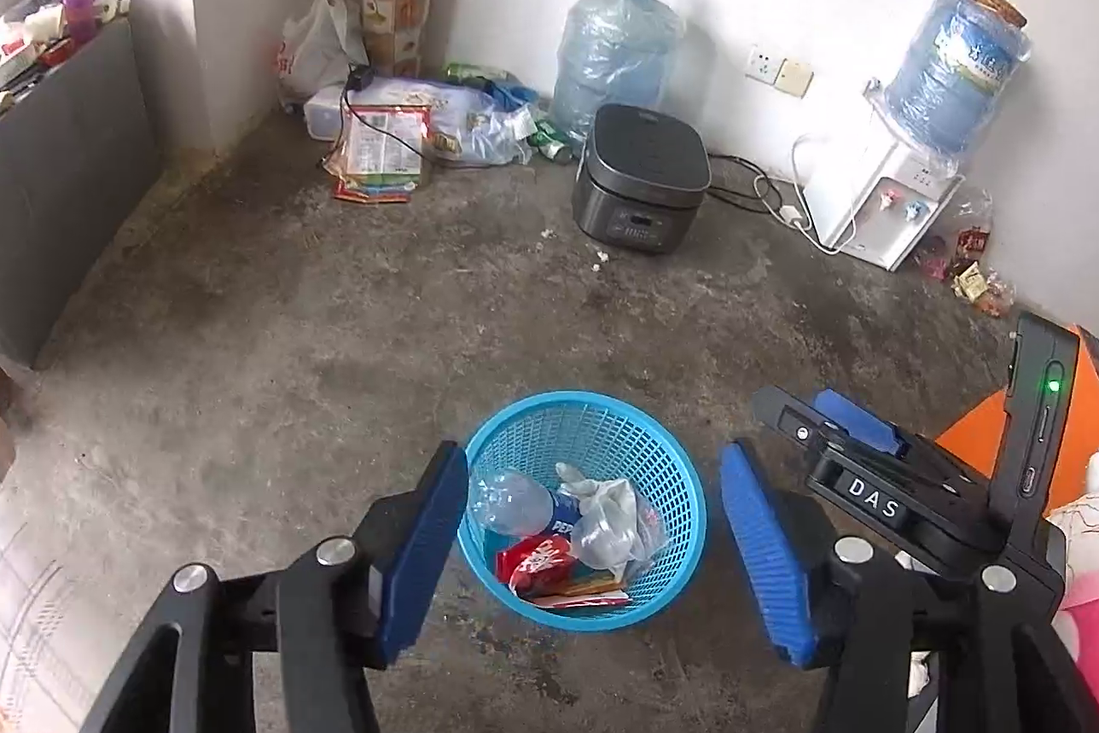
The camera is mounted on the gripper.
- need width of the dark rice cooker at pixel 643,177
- 0.235 m
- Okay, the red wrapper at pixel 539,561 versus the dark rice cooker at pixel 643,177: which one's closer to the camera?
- The red wrapper
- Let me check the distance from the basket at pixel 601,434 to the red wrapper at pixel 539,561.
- 0.165 m
